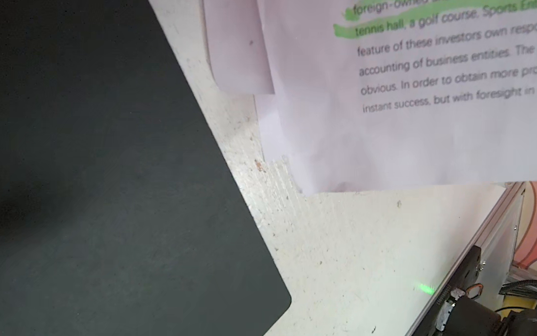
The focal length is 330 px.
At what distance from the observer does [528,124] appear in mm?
101

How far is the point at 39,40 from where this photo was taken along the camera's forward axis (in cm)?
10.8

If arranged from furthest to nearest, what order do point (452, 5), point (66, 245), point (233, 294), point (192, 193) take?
point (233, 294), point (192, 193), point (66, 245), point (452, 5)

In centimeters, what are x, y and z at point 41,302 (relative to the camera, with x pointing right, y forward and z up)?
(-7.5, 12.5, -4.3)

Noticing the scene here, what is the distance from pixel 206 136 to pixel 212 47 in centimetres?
3.2

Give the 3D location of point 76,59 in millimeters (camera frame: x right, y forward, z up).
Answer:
(-56, 114, 30)

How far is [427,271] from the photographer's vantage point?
34.0 cm

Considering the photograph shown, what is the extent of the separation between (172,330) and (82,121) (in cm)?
9.4

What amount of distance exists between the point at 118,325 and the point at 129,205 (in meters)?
0.048

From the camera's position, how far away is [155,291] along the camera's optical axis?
0.488ft

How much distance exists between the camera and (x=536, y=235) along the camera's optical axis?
0.560 m

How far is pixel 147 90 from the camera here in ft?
0.417

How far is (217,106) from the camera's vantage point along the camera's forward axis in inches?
5.69

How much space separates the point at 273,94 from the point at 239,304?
104 millimetres

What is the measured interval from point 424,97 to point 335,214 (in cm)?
11.4

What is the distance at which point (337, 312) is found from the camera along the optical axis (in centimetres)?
24.6

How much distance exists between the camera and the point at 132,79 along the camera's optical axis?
12.4 cm

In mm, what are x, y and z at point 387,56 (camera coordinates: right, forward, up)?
(42, 111, 36)

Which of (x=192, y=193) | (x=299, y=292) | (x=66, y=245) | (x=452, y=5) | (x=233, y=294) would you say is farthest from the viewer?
(x=299, y=292)

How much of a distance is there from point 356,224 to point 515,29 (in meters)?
0.160

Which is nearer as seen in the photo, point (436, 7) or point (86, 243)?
point (436, 7)

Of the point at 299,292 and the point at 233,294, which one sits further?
the point at 299,292

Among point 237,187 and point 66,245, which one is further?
point 237,187
